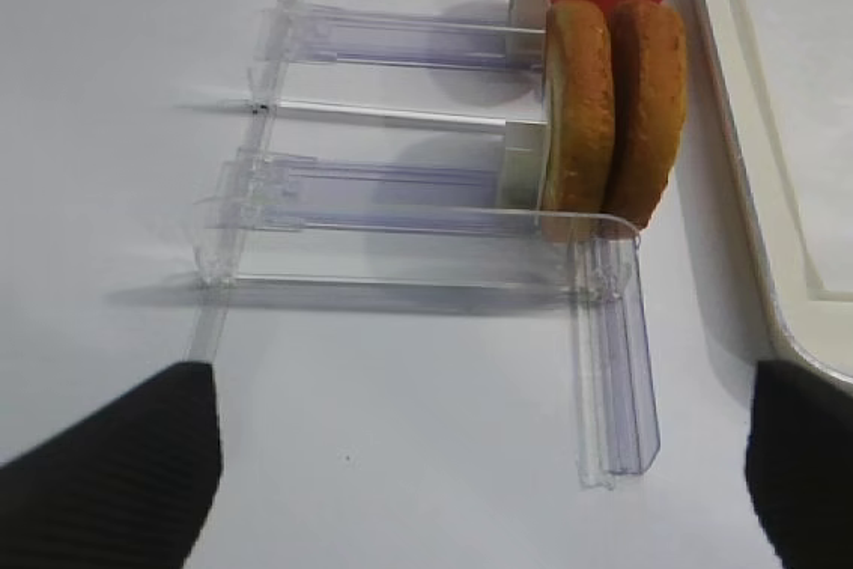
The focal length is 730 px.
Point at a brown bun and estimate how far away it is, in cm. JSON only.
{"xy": [650, 69], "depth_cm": 26.1}
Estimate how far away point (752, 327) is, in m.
0.321
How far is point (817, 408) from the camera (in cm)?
9.9
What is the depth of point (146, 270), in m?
0.317
